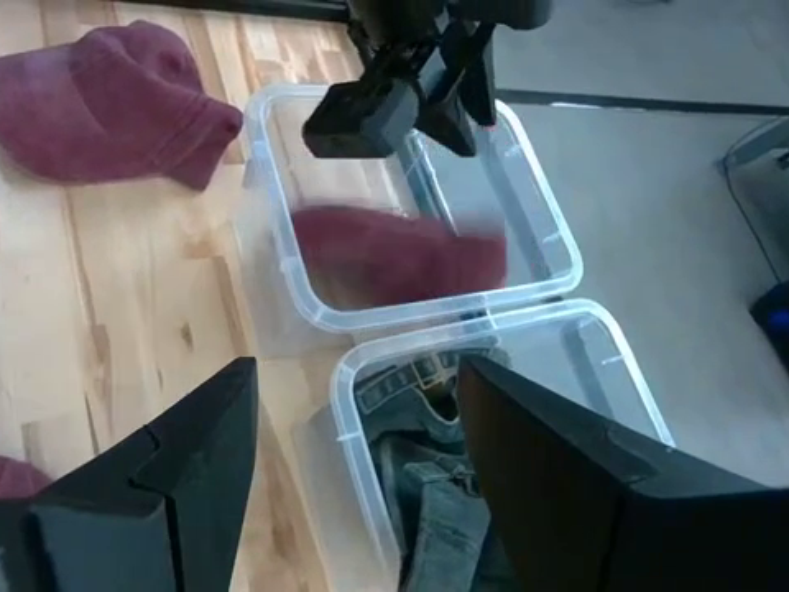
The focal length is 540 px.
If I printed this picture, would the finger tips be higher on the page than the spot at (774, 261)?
No.
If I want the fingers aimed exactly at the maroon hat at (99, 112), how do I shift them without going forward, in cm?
19 centimetres to the left and 4 centimetres up should do it.
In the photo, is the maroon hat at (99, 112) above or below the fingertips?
The maroon hat at (99, 112) appears above the fingertips in the photo.
